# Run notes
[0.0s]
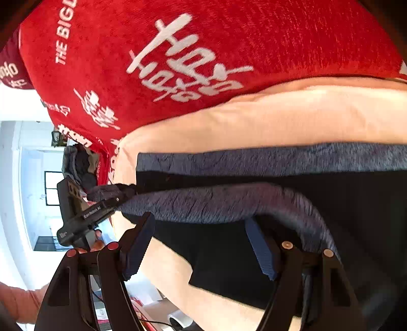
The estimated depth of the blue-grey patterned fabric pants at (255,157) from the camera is 17.4 cm.
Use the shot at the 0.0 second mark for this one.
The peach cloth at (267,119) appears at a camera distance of 16.7 cm.
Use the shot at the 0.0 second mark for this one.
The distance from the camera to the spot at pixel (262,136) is 17.2 cm.
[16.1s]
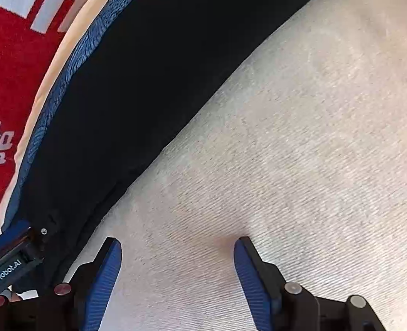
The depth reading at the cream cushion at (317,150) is 10.7 cm.
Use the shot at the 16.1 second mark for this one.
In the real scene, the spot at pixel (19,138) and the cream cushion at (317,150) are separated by 44.0 cm, point to point.
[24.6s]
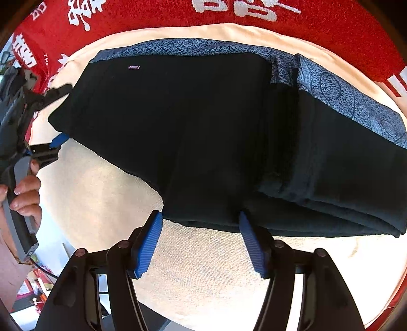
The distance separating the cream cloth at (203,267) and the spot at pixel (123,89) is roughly 22.5 cm.
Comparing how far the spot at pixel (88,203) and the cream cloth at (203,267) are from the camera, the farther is the spot at pixel (88,203).
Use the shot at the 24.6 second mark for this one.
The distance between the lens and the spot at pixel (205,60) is 14.4 cm.
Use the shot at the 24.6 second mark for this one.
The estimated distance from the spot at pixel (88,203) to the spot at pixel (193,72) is 20.8 cm.
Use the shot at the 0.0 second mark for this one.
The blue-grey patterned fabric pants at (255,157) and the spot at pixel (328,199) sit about 9.6 cm from each other.
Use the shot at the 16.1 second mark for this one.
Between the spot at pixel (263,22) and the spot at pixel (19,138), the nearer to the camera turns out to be the spot at pixel (263,22).
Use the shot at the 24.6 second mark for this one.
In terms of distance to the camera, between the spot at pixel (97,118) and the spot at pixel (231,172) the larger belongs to the spot at pixel (97,118).
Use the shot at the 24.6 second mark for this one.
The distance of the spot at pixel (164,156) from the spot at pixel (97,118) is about 11.9 cm.
